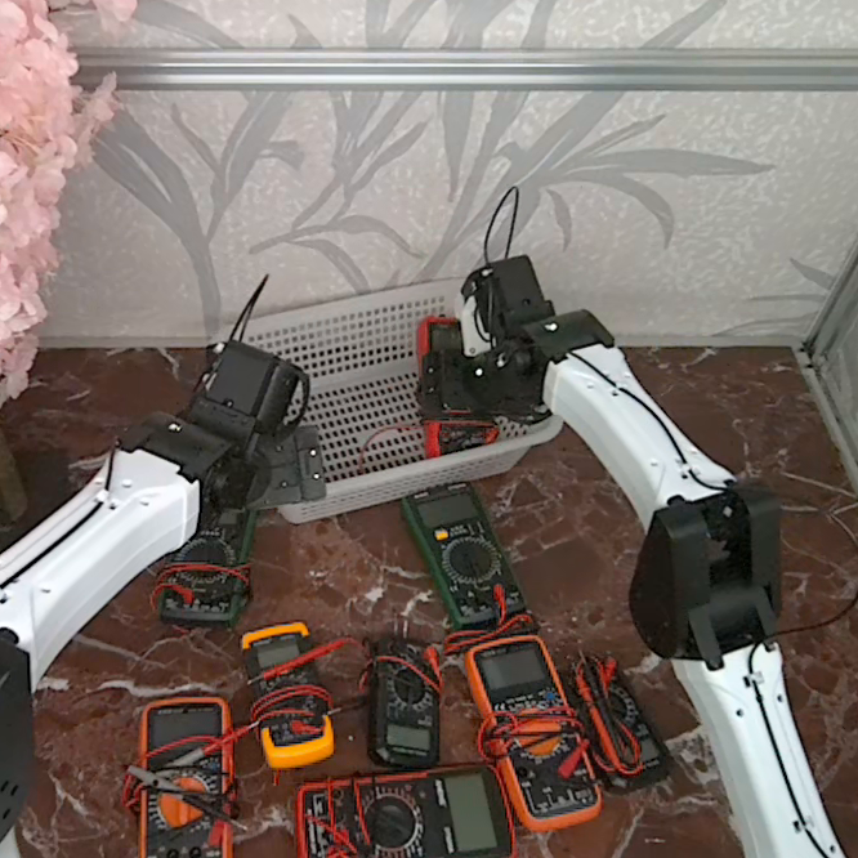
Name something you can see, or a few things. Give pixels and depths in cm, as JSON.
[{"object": "small yellow multimeter", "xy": [300, 733], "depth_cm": 85.8}]
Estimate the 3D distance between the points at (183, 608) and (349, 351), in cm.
39.1
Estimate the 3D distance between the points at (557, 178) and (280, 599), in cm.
57.2
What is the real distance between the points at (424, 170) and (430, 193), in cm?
3.3
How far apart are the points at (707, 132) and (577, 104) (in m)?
0.15
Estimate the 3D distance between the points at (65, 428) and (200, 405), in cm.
50.0
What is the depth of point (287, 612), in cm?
99.0
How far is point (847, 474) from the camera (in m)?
1.12
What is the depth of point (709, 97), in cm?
102.0
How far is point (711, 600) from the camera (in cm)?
68.1
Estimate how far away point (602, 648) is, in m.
0.97
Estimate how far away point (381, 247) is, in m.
1.17
